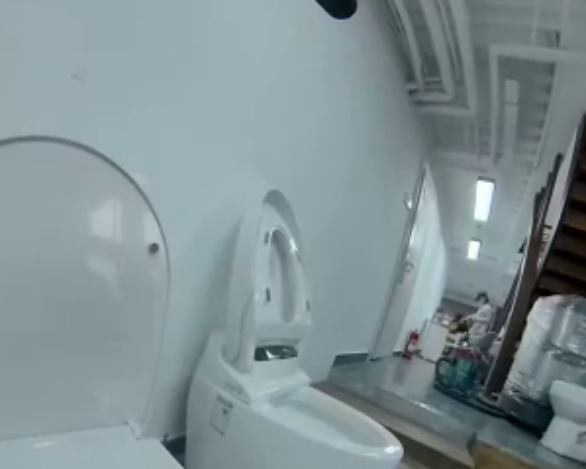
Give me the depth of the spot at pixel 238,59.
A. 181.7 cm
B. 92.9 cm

B

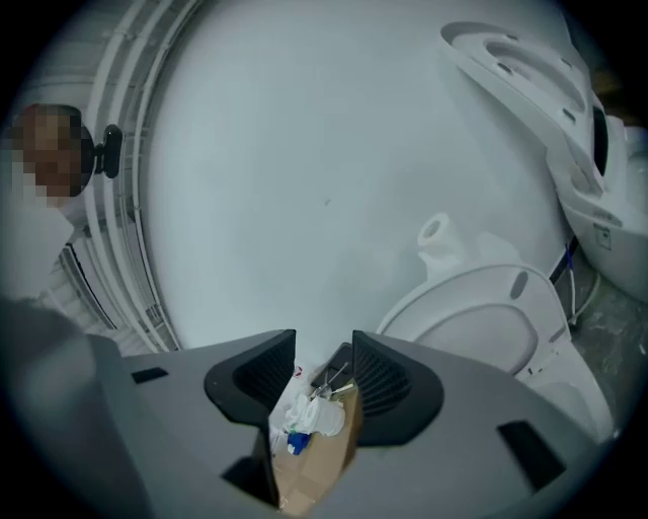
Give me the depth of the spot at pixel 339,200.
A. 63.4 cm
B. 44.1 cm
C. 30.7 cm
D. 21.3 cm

B

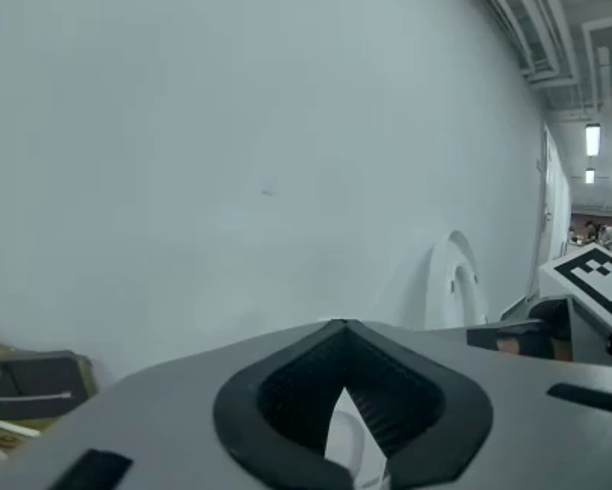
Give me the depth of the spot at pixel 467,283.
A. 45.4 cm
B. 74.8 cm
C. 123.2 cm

B

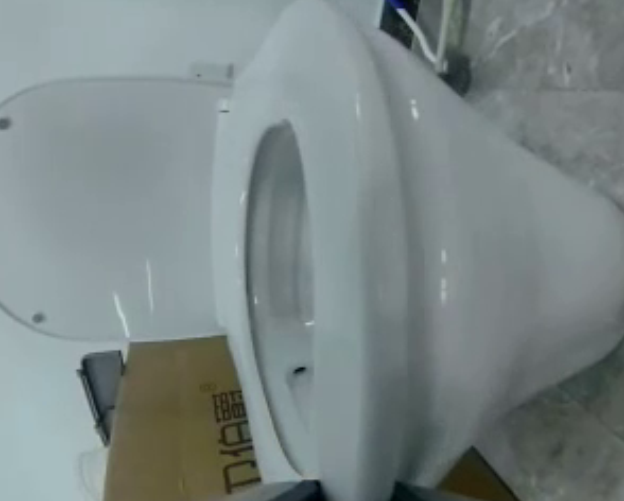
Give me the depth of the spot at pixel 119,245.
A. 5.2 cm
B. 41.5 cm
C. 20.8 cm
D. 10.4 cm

B

